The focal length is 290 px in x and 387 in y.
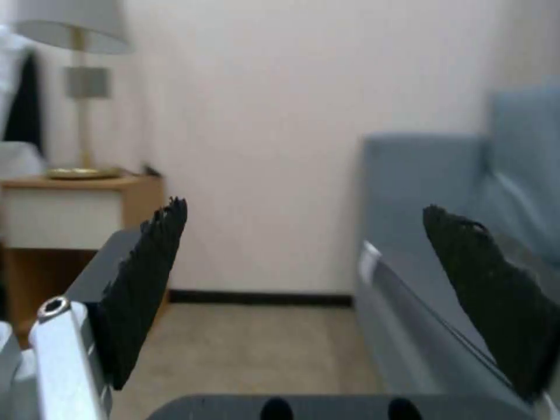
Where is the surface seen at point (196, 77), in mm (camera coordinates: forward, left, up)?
(1165, 343, 418)

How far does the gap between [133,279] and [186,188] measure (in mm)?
1198

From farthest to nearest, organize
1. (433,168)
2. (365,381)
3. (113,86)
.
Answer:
(113,86), (433,168), (365,381)

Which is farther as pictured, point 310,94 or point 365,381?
point 310,94

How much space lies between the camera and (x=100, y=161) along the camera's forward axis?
120.7 centimetres

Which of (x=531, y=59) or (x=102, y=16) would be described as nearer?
(x=102, y=16)

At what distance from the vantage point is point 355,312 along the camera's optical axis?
3.881 feet

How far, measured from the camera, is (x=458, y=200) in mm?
1009

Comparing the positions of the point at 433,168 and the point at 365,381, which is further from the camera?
the point at 433,168

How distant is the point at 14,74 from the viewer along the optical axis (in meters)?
1.08

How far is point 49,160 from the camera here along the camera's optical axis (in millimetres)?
1204

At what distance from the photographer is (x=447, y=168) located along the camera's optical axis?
1014 millimetres

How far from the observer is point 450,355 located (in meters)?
0.46

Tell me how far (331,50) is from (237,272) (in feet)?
2.63

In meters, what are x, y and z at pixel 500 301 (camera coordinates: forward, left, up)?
(0.082, -0.064, -0.019)

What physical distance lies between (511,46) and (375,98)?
1.800 feet

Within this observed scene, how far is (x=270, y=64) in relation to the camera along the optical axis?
45.37 inches

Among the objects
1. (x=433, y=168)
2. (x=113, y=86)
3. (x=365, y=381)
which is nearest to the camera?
(x=365, y=381)

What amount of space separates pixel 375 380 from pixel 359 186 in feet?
1.89

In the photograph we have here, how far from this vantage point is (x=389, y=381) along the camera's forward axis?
0.68 m

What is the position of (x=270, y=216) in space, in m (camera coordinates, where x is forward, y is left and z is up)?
(1.229, 0.040, -0.012)

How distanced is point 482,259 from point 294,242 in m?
1.16

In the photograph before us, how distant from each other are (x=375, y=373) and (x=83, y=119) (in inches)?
48.67
